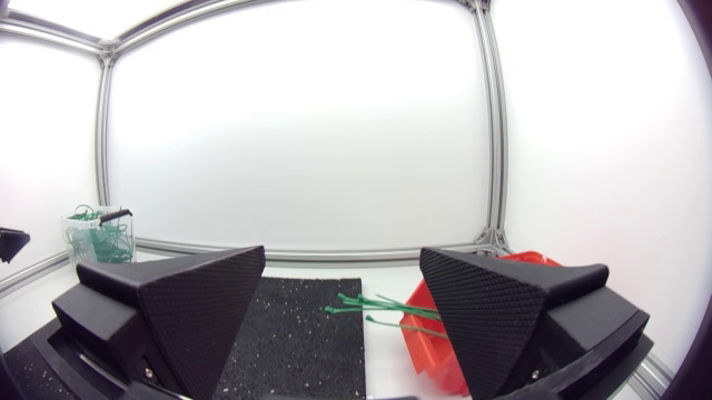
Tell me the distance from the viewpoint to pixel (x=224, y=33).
The camera is 58.2 cm from pixel (x=224, y=33).
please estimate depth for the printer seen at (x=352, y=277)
I can't spot any printer.
